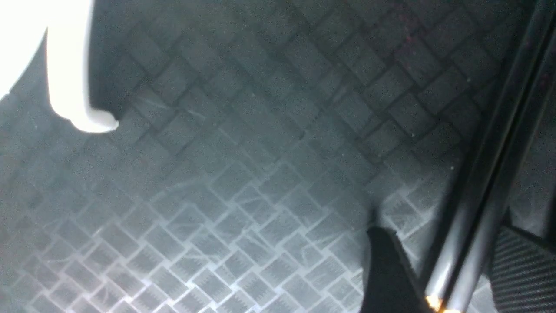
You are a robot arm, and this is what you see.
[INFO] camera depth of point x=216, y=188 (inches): 4.6
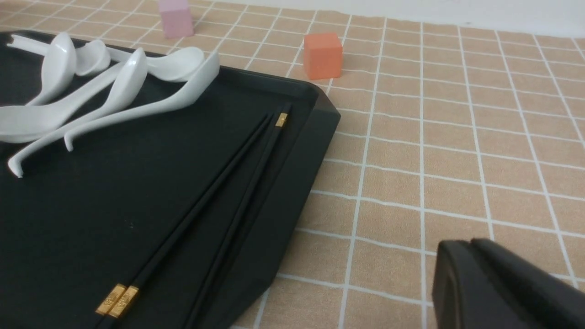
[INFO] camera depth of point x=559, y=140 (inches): 15.2
